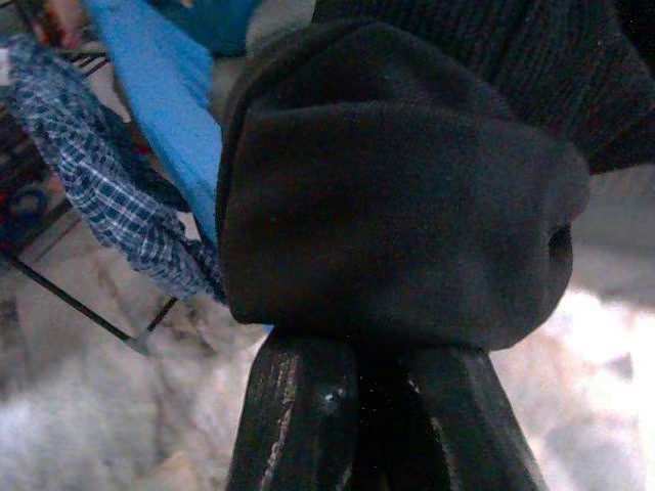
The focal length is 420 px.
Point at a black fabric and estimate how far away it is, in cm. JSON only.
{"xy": [394, 212], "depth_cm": 6.1}
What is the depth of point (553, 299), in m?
0.085
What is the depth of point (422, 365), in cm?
6.0
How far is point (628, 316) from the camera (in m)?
0.824
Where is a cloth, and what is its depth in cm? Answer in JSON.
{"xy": [78, 135], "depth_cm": 38.7}
